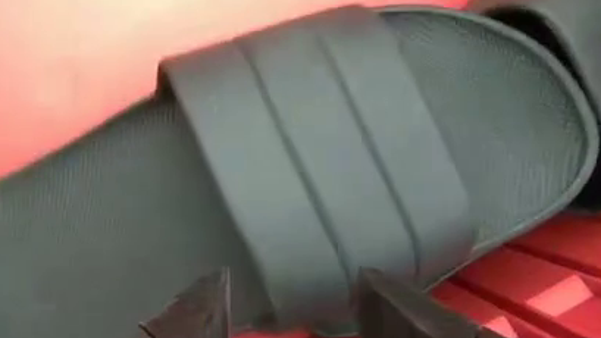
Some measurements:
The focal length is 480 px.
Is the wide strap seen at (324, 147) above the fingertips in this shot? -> yes
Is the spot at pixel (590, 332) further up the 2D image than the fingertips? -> no
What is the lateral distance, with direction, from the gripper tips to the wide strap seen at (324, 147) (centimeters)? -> right by 1.1
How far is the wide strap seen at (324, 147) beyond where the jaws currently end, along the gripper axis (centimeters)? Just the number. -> 3.4
